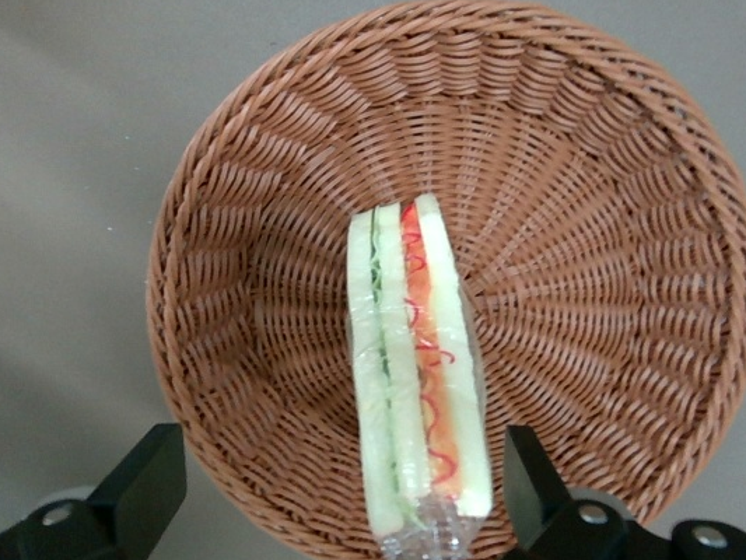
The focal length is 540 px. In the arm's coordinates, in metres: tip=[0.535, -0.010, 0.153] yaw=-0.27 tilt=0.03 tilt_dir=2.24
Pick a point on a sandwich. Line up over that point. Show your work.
Sandwich: at (414, 380)
Going straight down, the gripper lands at: (362, 361)
Offset right in the image ≈ 0.022 m
Offset up in the image ≈ -0.005 m
Image right, in the arm's axes = (cos(yaw), sin(yaw)) = (cos(-0.27), sin(-0.27)) = (0.964, -0.267)
Image up, in the arm's axes = (-sin(yaw), cos(yaw)) = (0.267, 0.964)
Move = offset right × image right + offset up × image up = 0.022 × (0.964, -0.267) + (-0.005) × (0.267, 0.964) = (0.020, -0.011) m
New position = tip + move = (0.535, -0.010) + (0.020, -0.011) = (0.555, -0.021) m
Distance to move = √(0.020² + (-0.011)²) = 0.023 m
Already lined up (within 0.02 m)? 0.023 ≥ 0.02, so no
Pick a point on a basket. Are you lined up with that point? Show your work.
Basket: at (216, 266)
Going straight down, the gripper lands at: (362, 361)
Offset right in the image ≈ -0.078 m
Offset up in the image ≈ 0.031 m
Image right, in the arm's axes = (cos(yaw), sin(yaw)) = (cos(-0.27), sin(-0.27)) = (0.964, -0.267)
Image up, in the arm's axes = (-sin(yaw), cos(yaw)) = (0.267, 0.964)
Move = offset right × image right + offset up × image up = -0.078 × (0.964, -0.267) + 0.031 × (0.267, 0.964) = (-0.067, 0.051) m
New position = tip + move = (0.535, -0.010) + (-0.067, 0.051) = (0.468, 0.041) m
Distance to move = √((-0.067)² + 0.051²) = 0.084 m
Lined up (within 0.02 m)? 0.084 ≥ 0.02, so no
